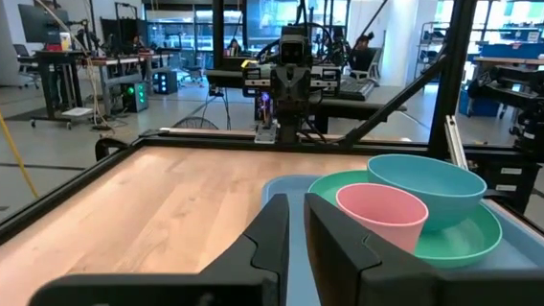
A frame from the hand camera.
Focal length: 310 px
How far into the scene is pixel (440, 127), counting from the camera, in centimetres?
74.2 centimetres
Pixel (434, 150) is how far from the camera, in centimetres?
75.9 centimetres
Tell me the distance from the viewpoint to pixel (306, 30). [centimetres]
60.2 centimetres
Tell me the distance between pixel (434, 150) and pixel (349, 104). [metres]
0.387 metres
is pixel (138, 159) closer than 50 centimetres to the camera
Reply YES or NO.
NO
